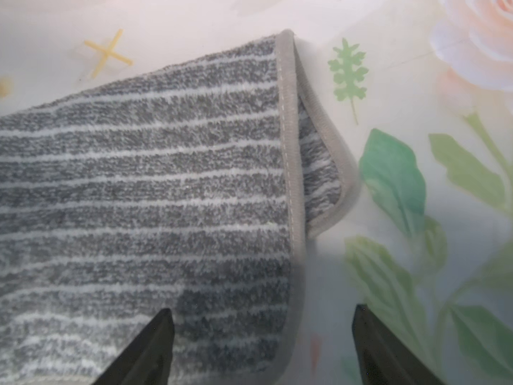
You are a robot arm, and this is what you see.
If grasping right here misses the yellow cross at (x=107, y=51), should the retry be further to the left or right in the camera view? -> left
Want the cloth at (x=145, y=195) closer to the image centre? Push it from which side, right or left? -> left
